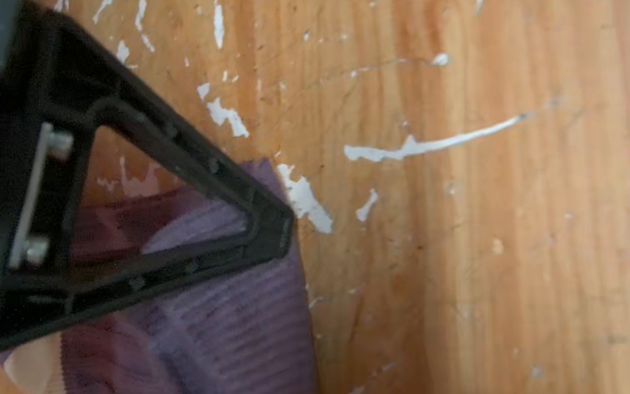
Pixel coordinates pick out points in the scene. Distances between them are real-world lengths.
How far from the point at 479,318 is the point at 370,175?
0.162 ft

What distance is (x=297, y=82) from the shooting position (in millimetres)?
139

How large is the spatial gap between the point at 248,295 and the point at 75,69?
0.228 feet

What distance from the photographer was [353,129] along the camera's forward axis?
12.9 centimetres

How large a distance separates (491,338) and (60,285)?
10.6 centimetres

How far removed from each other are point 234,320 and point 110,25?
14.4 cm

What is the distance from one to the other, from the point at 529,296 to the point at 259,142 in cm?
9.6

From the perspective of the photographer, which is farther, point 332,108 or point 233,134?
point 233,134

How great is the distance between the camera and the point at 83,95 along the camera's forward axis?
0.09 meters

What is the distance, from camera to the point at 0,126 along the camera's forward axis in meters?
0.08

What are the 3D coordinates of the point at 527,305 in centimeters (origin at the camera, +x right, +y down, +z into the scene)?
(5.6, 2.7, 10.6)

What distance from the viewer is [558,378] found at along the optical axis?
0.10 metres

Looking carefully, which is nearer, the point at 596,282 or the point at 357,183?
the point at 596,282

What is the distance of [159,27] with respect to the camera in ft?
0.56

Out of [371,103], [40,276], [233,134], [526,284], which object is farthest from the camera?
[233,134]

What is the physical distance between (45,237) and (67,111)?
0.03 metres

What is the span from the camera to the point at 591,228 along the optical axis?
9.9 centimetres

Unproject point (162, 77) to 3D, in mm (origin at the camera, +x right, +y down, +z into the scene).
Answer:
(-62, -46, 170)

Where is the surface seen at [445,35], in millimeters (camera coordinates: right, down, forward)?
(36, -42, 115)

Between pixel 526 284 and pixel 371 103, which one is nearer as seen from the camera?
pixel 526 284

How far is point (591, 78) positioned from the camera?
99 millimetres

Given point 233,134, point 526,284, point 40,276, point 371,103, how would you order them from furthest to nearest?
point 233,134 → point 371,103 → point 526,284 → point 40,276

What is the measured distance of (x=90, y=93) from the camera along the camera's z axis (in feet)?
0.30
